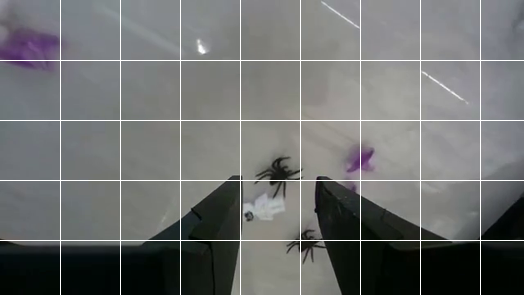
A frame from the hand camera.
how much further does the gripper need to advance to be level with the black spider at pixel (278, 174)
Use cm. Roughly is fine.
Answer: In the gripper's forward direction, the gap from the tips to the black spider at pixel (278, 174) measures 8 centimeters.
